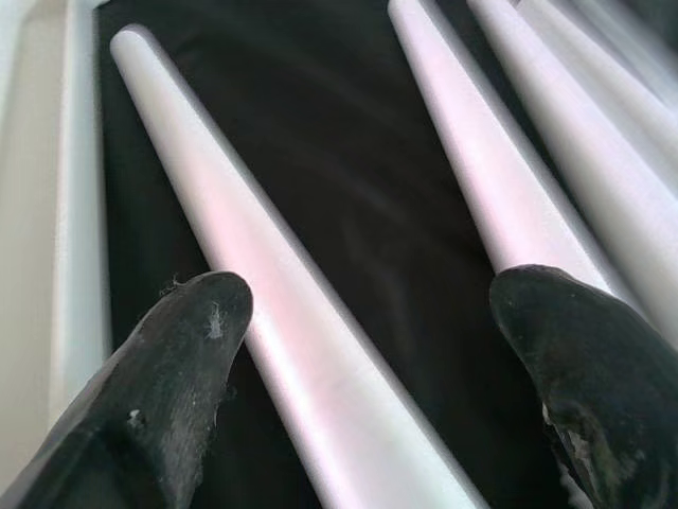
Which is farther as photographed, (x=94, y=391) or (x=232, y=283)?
(x=232, y=283)

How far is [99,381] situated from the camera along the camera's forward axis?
6.0 centimetres

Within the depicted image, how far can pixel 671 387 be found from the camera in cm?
5.8

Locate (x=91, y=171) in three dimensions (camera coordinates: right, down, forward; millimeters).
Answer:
(-134, -41, 227)

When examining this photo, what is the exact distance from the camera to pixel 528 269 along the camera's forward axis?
0.298 ft

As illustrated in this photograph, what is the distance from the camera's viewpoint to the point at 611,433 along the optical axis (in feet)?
0.206

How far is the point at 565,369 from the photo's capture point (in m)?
0.072

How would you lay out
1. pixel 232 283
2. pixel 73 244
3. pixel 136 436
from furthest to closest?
pixel 73 244, pixel 232 283, pixel 136 436

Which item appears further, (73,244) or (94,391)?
(73,244)

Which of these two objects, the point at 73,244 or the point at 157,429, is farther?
the point at 73,244

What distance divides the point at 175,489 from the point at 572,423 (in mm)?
64

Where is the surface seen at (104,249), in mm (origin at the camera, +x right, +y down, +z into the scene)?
(-109, 1, 195)

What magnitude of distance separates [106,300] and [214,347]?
127mm

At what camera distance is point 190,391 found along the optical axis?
0.068 metres

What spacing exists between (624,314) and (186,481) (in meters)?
0.075

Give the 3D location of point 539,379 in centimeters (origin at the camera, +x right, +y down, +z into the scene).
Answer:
(3.8, 2.5, 8.0)

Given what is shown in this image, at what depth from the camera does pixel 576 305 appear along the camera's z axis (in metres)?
0.075

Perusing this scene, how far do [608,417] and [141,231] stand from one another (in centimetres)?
19.4

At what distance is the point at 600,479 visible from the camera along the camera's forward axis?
6.5cm

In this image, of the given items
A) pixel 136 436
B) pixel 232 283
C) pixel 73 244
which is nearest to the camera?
pixel 136 436

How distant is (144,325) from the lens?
0.232 ft

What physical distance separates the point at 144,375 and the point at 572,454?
0.069m
